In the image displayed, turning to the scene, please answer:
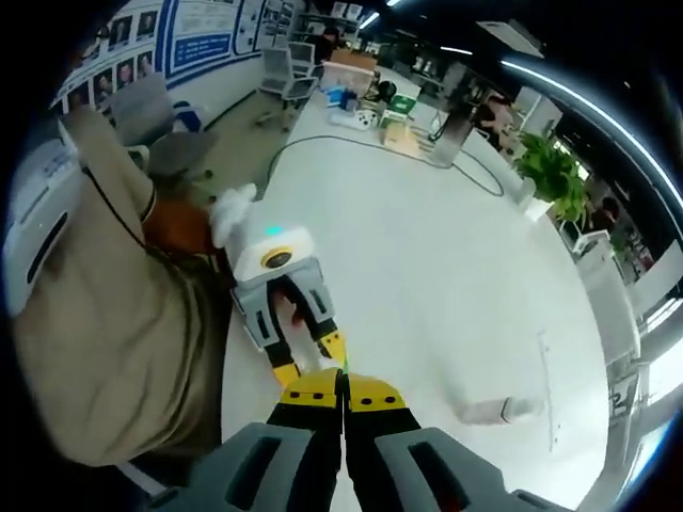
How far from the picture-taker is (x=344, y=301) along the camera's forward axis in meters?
0.30

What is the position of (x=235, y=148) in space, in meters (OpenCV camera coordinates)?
(-1.006, -1.005, 1.606)

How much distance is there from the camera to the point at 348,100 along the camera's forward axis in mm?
685

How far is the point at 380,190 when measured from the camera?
45.7 cm

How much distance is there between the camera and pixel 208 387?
0.20 metres

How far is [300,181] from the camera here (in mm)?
406

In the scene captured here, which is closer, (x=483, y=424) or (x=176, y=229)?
(x=483, y=424)

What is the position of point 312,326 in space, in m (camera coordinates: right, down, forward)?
(-0.038, 0.061, 0.214)

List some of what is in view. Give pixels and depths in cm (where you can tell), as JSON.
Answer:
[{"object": "cable", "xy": [323, 138]}, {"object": "cover", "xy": [502, 409], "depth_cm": 17.6}, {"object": "plant", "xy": [550, 171]}]

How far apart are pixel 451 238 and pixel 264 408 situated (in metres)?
0.44

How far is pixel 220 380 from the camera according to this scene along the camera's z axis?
8.48 inches

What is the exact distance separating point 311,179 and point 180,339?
0.36 m

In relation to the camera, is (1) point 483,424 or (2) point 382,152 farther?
(2) point 382,152

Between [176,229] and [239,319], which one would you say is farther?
[176,229]

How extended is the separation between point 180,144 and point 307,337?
1.48 m

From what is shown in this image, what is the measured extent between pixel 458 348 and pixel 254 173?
1658 mm

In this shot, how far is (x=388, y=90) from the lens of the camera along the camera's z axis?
801mm

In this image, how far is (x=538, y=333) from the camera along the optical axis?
1.188ft
